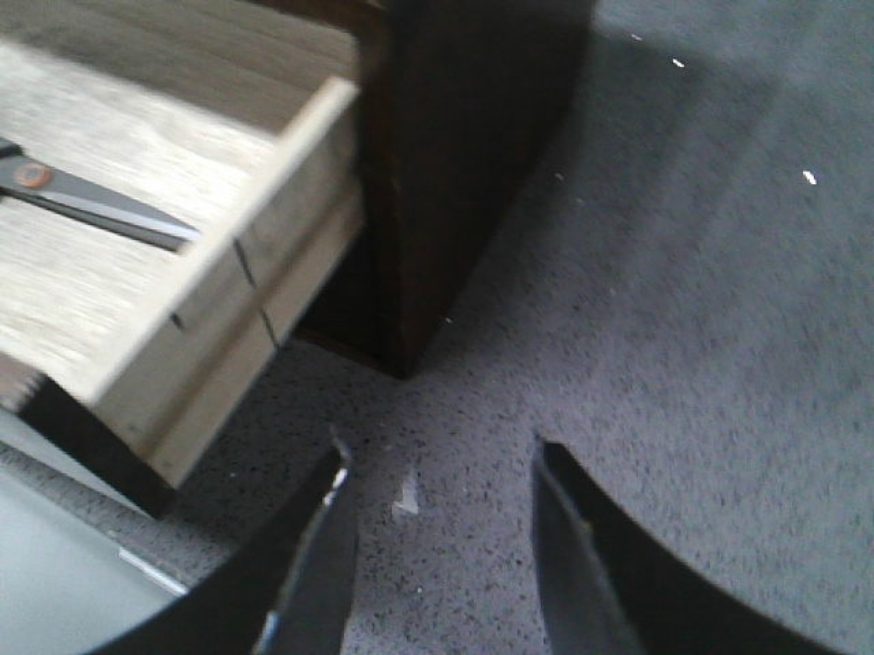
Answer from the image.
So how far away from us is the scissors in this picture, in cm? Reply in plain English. Close to 25 centimeters.
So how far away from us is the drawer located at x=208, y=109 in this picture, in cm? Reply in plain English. Close to 28 centimeters.
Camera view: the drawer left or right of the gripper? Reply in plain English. Left, that's it.
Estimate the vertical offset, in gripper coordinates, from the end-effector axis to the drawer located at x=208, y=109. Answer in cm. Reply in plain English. You'd move 5 centimeters up.
